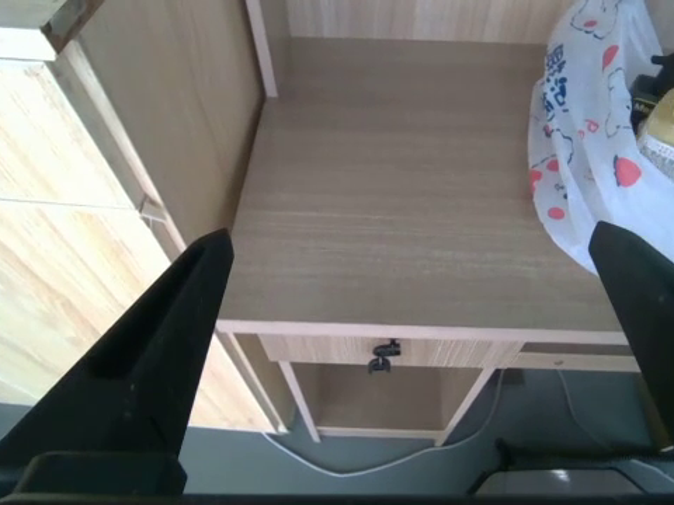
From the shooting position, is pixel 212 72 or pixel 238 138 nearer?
pixel 212 72

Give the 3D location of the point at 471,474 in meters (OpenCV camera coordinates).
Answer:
(0.297, 0.498, 1.011)

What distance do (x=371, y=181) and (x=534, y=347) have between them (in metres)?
0.263

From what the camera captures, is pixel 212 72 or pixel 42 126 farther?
pixel 212 72

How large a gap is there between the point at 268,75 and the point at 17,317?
1.449 feet

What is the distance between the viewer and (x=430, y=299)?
449mm

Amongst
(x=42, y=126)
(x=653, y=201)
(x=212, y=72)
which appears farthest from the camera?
(x=212, y=72)

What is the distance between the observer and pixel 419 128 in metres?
0.589

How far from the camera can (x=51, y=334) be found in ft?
2.110

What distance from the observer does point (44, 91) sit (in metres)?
0.288

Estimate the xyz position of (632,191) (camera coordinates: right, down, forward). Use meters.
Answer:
(0.265, -0.055, 0.404)

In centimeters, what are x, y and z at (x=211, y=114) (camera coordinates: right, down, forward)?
(-12.8, -13.9, 48.2)

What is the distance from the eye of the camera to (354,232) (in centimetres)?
49.7

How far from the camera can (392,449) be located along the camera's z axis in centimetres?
104.3

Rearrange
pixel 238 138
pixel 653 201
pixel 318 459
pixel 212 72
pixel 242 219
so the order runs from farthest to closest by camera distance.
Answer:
pixel 318 459, pixel 238 138, pixel 242 219, pixel 212 72, pixel 653 201

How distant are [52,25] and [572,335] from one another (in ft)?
1.513

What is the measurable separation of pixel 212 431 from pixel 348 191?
2.605ft

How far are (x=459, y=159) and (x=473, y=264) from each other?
152mm

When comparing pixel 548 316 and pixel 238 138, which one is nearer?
pixel 548 316

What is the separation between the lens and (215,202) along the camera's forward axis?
1.659 ft

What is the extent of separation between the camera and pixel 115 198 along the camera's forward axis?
14.55 inches

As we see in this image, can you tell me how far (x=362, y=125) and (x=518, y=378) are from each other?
82.4cm

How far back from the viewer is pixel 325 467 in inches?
40.61
